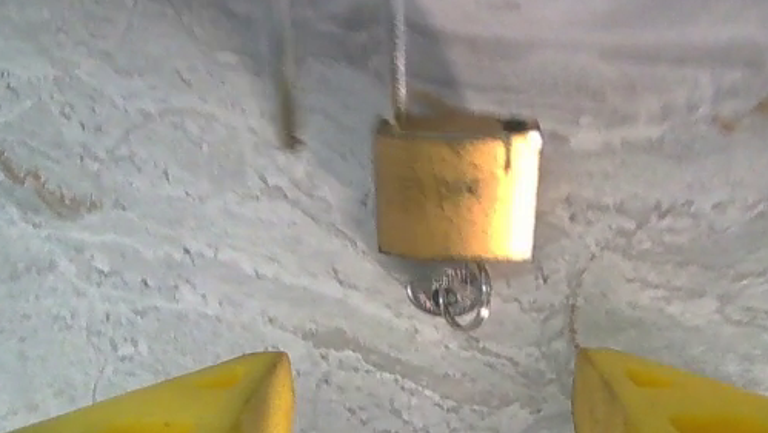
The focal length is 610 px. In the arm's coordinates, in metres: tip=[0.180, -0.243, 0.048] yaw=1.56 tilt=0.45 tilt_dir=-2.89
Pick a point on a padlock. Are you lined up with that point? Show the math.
Padlock: at (457, 191)
Spot straight below the gripper: (443, 317)
Error right in the image ≈ 0.004 m
Error up in the image ≈ 0.028 m
Image right, in the arm's axes = (cos(yaw), sin(yaw)) = (cos(1.56), sin(1.56)) = (0.011, 1.000)
Image up, in the arm's axes = (-sin(yaw), cos(yaw)) = (-1.000, 0.011)
Move = error right × image right + error up × image up = 0.004 × (0.011, 1.000) + 0.028 × (-1.000, 0.011) = (-0.028, 0.004) m
Goal = tip + move = (0.180, -0.243) + (-0.028, 0.004) = (0.152, -0.239) m
Distance to move = √((-0.028)² + 0.004²) = 0.028 m
Lined up (within 0.02 m)? 0.028 ≥ 0.02, so no
